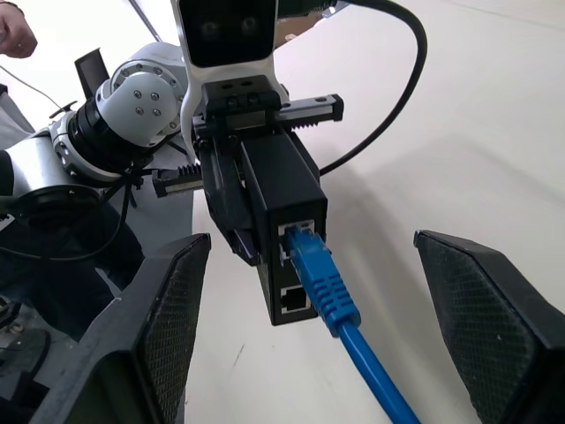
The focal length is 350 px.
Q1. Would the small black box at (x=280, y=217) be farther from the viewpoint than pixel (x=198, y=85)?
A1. no

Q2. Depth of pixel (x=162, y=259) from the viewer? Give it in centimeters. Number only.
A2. 7.8

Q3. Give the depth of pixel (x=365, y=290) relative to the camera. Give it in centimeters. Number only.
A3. 21.8

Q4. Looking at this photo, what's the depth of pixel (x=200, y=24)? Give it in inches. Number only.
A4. 5.4

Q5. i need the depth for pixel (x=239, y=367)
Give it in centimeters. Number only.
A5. 21.7

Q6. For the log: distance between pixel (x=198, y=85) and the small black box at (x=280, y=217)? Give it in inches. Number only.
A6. 3.6

